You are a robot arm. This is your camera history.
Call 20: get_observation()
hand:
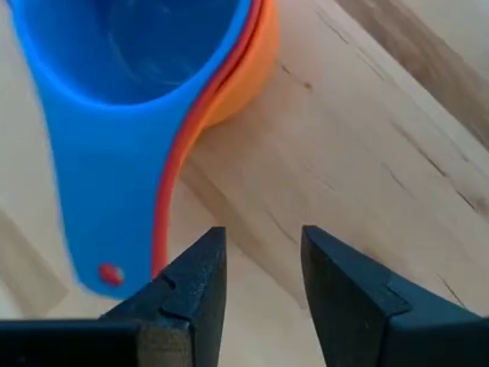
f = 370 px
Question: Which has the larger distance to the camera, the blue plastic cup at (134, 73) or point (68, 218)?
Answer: The blue plastic cup at (134, 73)

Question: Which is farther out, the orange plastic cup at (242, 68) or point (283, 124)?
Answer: Point (283, 124)

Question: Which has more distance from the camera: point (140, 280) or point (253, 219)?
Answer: Point (253, 219)

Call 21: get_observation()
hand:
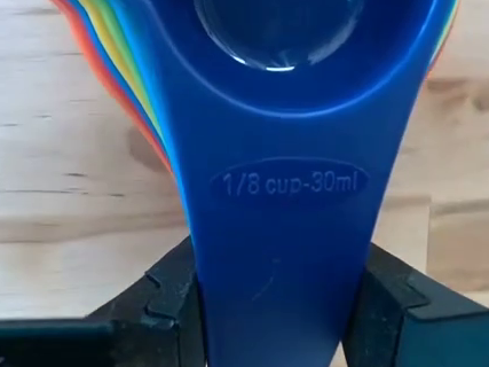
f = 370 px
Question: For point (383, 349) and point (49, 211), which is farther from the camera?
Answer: Point (49, 211)

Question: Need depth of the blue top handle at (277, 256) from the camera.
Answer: Approximately 77 mm

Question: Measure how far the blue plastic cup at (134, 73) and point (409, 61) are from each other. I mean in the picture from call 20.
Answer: Approximately 108 mm

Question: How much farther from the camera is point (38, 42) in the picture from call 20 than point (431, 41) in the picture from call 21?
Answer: 46 mm

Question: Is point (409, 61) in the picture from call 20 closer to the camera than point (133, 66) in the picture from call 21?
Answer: No

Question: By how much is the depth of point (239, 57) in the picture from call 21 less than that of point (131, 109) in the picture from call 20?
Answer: 35 mm

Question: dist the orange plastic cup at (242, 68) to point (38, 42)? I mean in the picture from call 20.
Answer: Approximately 65 mm

